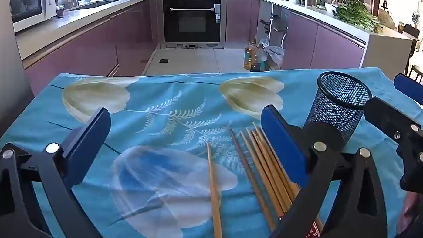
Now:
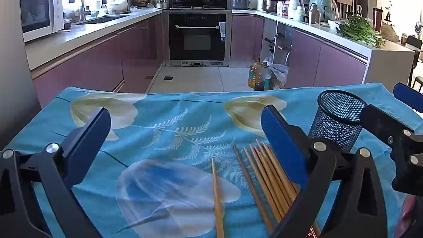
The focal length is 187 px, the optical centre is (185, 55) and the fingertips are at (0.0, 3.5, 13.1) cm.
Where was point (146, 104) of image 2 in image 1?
[139, 87]
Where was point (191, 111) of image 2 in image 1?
[184, 93]
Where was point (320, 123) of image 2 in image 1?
[320, 106]
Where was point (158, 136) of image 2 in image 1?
[151, 121]
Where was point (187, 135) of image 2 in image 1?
[181, 119]
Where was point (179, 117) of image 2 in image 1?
[173, 100]
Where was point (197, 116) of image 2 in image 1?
[191, 98]
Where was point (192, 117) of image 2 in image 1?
[186, 100]
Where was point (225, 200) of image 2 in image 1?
[222, 188]
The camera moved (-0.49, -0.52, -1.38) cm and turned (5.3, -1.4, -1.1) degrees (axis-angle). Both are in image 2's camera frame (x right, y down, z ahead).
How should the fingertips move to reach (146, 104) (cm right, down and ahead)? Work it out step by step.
Same point in image 1: (139, 87)
Lens distortion: small
Corrected for the turn = (139, 87) rotated by (-5.3, 1.4, 1.1) degrees = (142, 104)
Parallax in x = 142 - 146 = -4 px, too small to triangulate
Depth: about 35.3 cm
Right of the camera: about -7.6 cm
Down from the camera: about 9.7 cm
From the fingertips = (right, down, depth) - fingertips = (-7.6, 9.7, 35.3) - (0.0, 3.5, 13.1) = (-7.6, 6.2, 22.2) cm
Between the fingers? no
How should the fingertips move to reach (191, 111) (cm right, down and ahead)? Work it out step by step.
Same point in image 1: (184, 93)
Lens distortion: small
Corrected for the turn = (184, 93) rotated by (-5.3, 1.4, 1.1) degrees = (188, 111)
Parallax in x = 188 - 191 = -3 px, too small to triangulate
Depth: about 33.2 cm
Right of the camera: about 1.0 cm
Down from the camera: about 10.3 cm
From the fingertips = (right, down, depth) - fingertips = (1.0, 10.3, 33.2) - (0.0, 3.5, 13.1) = (1.0, 6.8, 20.1) cm
Between the fingers? no
